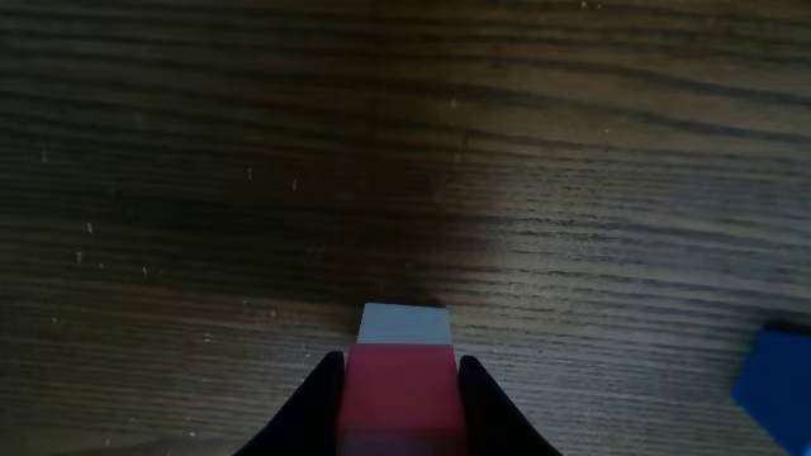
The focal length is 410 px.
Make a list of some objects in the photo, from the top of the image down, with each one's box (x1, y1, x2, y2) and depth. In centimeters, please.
blue block: [356, 303, 452, 345]; 11.8 cm
blue block: [734, 328, 811, 456]; 12.0 cm

